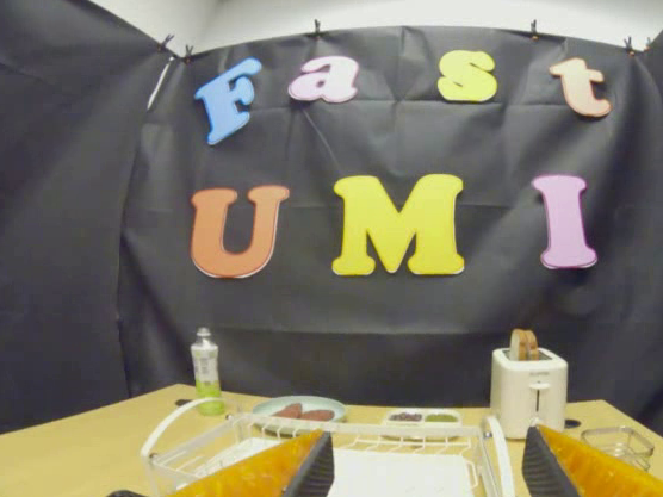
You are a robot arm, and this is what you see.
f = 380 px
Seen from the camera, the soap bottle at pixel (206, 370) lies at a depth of 74 centimetres.
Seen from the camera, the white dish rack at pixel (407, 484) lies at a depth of 41 centimetres.
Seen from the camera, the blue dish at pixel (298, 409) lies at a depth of 77 centimetres.
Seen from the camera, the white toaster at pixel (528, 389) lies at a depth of 55 centimetres.
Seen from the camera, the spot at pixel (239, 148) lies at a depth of 118 centimetres.
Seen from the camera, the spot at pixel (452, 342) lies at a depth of 90 centimetres.
